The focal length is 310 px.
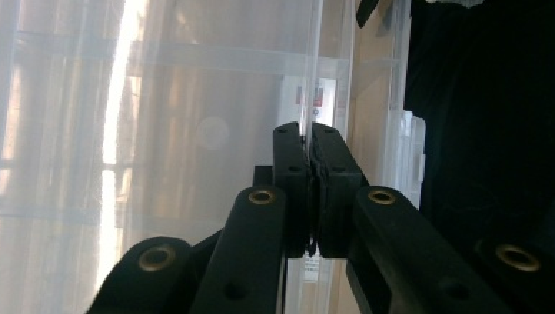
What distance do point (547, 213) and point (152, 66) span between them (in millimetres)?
278

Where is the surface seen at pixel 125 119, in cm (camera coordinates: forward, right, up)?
(20.4, -10.0, 2.5)

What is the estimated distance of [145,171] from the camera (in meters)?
0.205

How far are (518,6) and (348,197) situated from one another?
31.9 centimetres

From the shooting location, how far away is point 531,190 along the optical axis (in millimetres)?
211

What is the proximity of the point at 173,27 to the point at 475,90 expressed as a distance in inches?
9.75

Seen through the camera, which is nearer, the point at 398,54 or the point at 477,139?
the point at 398,54

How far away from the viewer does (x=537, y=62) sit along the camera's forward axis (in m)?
0.232

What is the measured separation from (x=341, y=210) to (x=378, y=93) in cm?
13.7

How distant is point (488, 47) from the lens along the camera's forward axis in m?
0.271

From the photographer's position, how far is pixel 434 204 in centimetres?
27.7

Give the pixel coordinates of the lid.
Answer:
[312,64]

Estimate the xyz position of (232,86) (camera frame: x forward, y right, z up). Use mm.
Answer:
(201, -29, 46)

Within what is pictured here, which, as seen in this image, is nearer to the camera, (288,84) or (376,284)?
(376,284)

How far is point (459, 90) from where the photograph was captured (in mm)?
275

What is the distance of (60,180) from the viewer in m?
0.203

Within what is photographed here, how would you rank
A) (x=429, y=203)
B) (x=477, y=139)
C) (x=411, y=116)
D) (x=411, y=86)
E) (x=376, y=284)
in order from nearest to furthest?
1. (x=376, y=284)
2. (x=411, y=116)
3. (x=477, y=139)
4. (x=429, y=203)
5. (x=411, y=86)

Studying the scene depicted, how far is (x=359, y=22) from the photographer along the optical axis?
0.222m
